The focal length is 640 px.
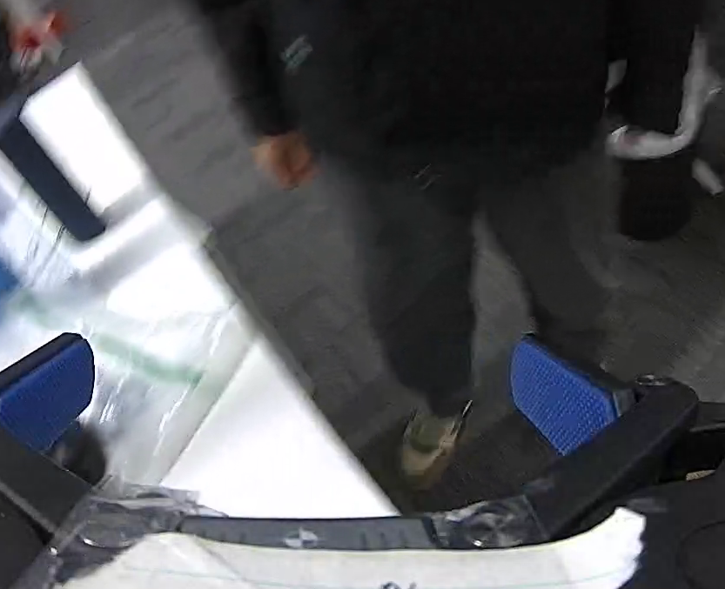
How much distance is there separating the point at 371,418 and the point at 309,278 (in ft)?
1.452

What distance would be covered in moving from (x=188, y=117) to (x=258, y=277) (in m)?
0.982

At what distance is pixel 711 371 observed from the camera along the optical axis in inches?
43.53

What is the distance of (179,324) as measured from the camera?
0.591 metres

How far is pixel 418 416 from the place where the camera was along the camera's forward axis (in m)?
1.232

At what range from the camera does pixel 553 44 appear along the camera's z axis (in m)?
0.538

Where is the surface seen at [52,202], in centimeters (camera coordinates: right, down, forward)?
(-36.4, -10.1, 70.0)

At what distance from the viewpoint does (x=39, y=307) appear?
2.112 feet

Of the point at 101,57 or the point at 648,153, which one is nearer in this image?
the point at 648,153

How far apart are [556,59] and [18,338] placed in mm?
607

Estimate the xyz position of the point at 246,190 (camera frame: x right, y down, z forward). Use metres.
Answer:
(-0.345, -0.307, 1.906)

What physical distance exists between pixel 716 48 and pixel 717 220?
2.106 ft

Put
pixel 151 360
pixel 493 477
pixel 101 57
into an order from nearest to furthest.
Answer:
pixel 151 360
pixel 493 477
pixel 101 57

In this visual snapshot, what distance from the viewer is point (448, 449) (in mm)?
1184

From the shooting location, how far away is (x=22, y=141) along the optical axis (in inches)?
25.32

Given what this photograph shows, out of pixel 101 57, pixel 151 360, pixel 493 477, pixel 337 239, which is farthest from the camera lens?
pixel 101 57

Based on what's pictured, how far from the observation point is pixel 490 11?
0.523 metres

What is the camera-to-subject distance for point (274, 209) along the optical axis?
180.7 centimetres

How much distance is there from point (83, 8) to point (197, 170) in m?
2.650

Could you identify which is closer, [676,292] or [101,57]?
[676,292]

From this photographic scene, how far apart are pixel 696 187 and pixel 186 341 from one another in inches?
49.26

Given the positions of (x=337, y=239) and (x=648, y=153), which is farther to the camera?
(x=337, y=239)

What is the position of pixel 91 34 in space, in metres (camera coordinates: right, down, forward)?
(-1.593, -1.504, 3.373)
